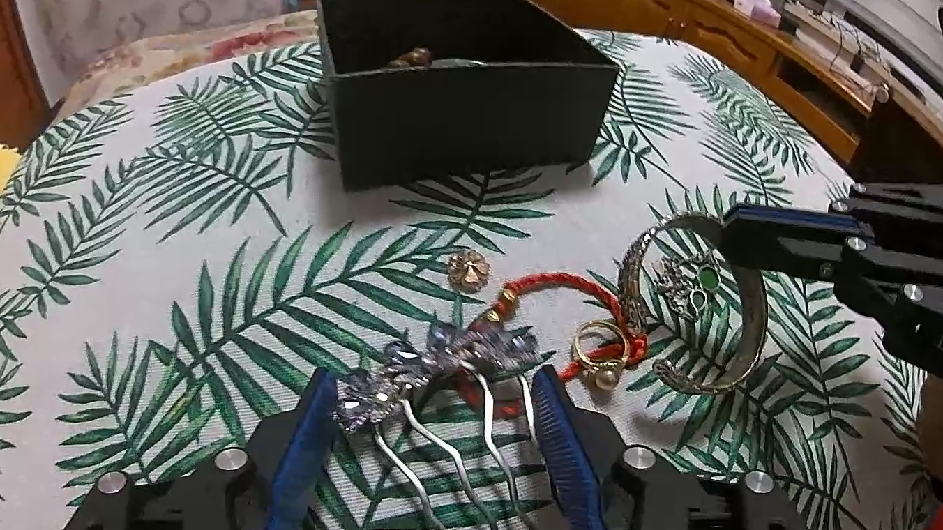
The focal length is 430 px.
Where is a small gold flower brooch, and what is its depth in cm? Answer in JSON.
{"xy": [469, 271], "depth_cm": 15.6}
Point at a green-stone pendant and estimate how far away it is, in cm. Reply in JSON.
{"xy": [691, 284], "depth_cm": 16.1}
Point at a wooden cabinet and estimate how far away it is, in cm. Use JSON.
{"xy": [680, 1], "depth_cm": 109.5}
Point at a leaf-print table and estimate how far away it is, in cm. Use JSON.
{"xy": [157, 239], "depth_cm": 16.3}
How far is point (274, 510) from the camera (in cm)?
6.8
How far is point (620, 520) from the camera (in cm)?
6.4
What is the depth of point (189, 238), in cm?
16.5
